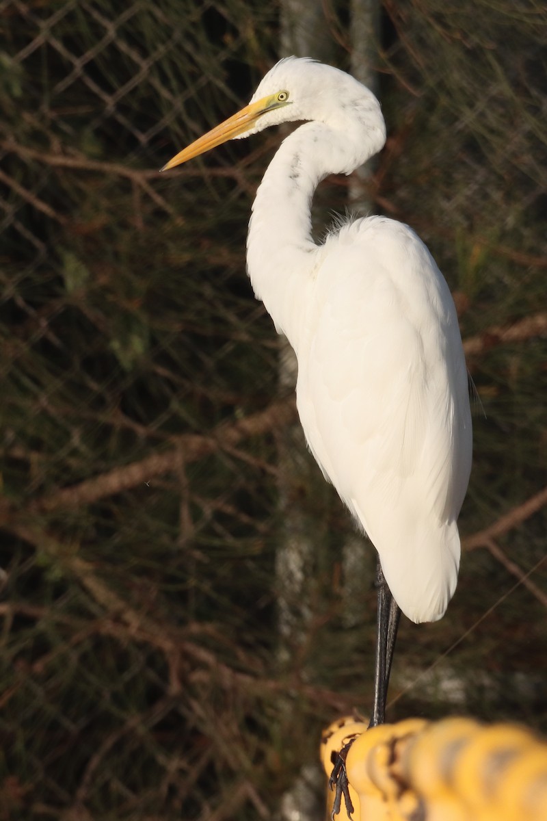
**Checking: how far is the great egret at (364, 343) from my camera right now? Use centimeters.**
Approximately 141 centimeters.

